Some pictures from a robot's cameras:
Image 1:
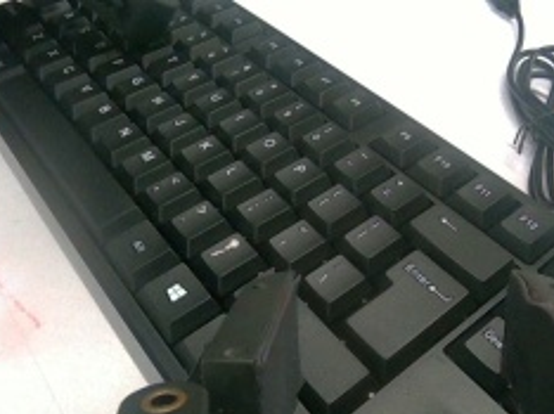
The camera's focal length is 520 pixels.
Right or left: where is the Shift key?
right

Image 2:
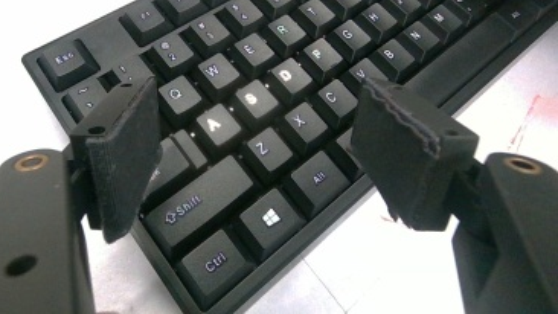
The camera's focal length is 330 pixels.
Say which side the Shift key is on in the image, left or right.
left

